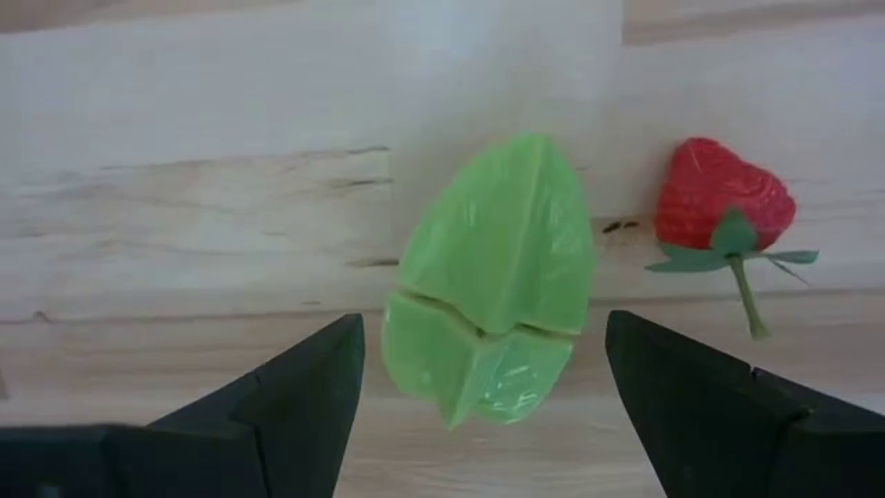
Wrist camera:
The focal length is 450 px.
To get my fingers lined up with the red strawberry, which way and how far do I move sideways? (Unit: millimeters) Answer in a sentence.
Answer: The left/right gap between the gripper fingers and the red strawberry measures 57 millimeters to the right.
how much further does the gripper need to advance to be level with the red strawberry
(Unit: millimeters) Answer in a sentence.
Answer: Only counting the approach direction, the red strawberry is forward of the fingertip plane by 10 millimeters.
Give the fingertip-relative position of the green star-shaped fruit, gripper frame. (Unit: millimeters) Answer in a sentence.
Answer: Your fingertips get to the green star-shaped fruit if you move the hand 1 millimeter to the right, 14 millimeters up and 2 millimeters back.
on the wrist cam picture how far up or down is the red strawberry from where the fingers aim
(Unit: millimeters) Answer in a sentence.
Answer: From the hand camera's perspective, the red strawberry is offset from the gripper centerline by 28 millimeters up.
